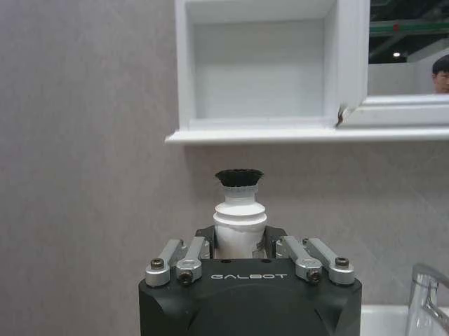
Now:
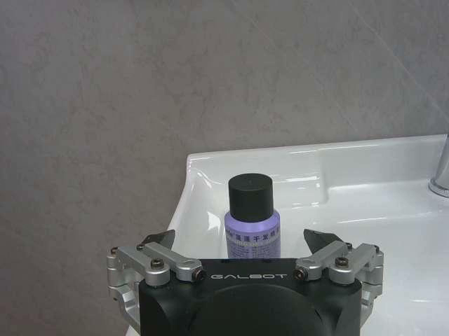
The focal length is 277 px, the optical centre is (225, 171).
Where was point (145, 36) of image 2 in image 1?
[201, 223]
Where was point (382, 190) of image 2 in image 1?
out of view
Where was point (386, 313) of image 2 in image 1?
out of view
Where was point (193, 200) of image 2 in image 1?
out of view
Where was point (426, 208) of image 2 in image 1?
out of view
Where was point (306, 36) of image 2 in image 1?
[307, 233]
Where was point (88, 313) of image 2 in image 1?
out of view
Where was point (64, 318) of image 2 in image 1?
out of view
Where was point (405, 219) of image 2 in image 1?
out of view
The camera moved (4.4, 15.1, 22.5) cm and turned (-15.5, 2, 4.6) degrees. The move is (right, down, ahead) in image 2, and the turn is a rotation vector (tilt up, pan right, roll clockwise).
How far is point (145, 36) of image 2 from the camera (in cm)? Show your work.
Same point in image 1: (201, 223)
Lens distortion: small
Corrected for the turn = (201, 223) rotated by (15.5, -2, -4.6) degrees = (193, 150)
Shift in y = 150 - 36 = 114 px
Pixels from centre = 150 - 171 = -21 px
Depth = (focal length * move down - pixels from centre * move ahead) / shift = (277 * 15.1 - (-21) * 22.5) / 114 = (4182.7 - (-472.5)) / 114 = 4655.2 / 114 = 40.8 cm
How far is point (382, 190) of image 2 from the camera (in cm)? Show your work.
Same point in image 1: out of view, so can't triangulate
Depth ≈ 42.9 cm
